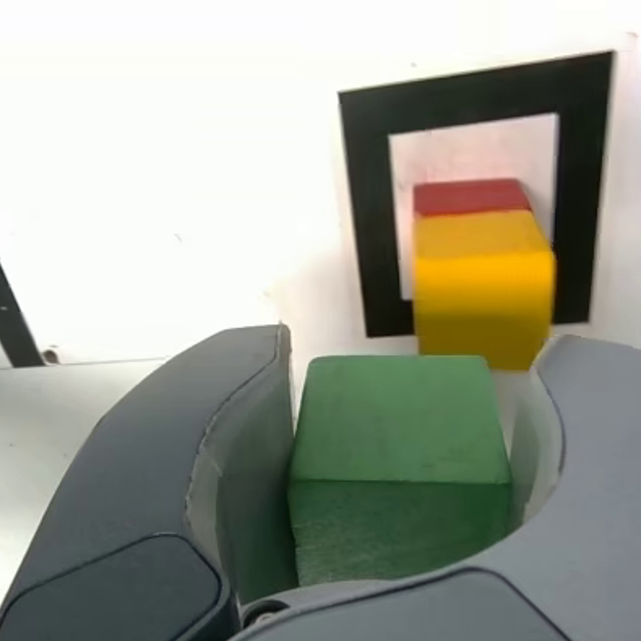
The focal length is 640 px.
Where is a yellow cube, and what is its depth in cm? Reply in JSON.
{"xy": [484, 266], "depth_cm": 18.3}
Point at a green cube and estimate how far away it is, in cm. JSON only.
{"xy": [401, 477], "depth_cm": 11.0}
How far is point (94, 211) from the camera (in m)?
0.28
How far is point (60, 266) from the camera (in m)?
0.30
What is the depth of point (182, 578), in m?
0.07
